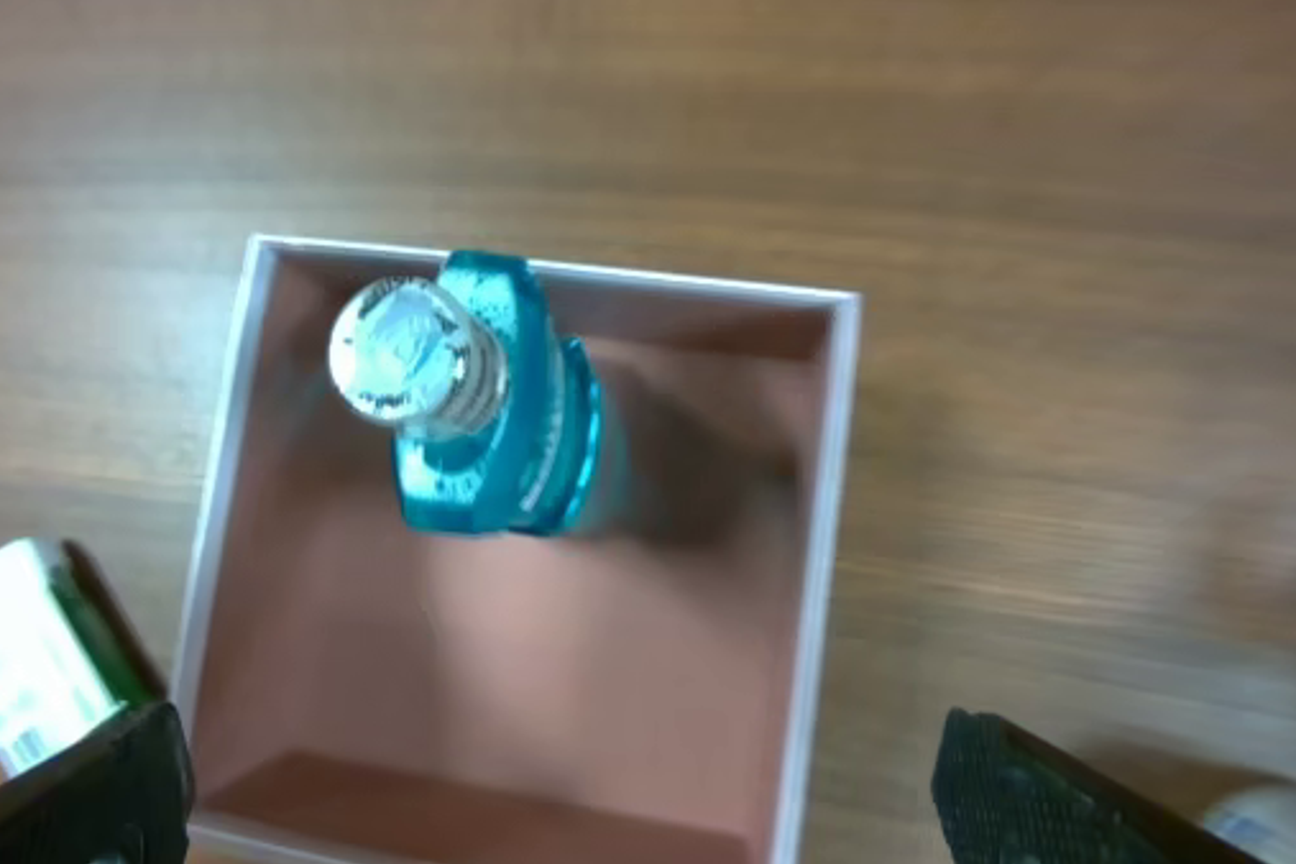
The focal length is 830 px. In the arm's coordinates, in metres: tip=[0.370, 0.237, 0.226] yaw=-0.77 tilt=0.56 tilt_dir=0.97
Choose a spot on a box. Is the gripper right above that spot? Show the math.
Box: at (16, 655)
Spot straight below the gripper: (648, 600)
Gap right in the image ≈ -0.256 m
Gap up in the image ≈ -0.024 m
Image right, in the arm's axes = (cos(yaw), sin(yaw)) = (cos(-0.77), sin(-0.77)) = (0.718, -0.696)
Image up, in the arm's axes = (-sin(yaw), cos(yaw)) = (0.696, 0.718)
Move = gap right × image right + gap up × image up = -0.256 × (0.718, -0.696) + (-0.024) × (0.696, 0.718) = (-0.201, 0.161) m
Goal = tip + move = (0.370, 0.237) + (-0.201, 0.161) = (0.169, 0.398) m
Distance to move = √((-0.201)² + 0.161²) = 0.258 m
Lined up (within 0.02 m)? 0.258 ≥ 0.02, so no
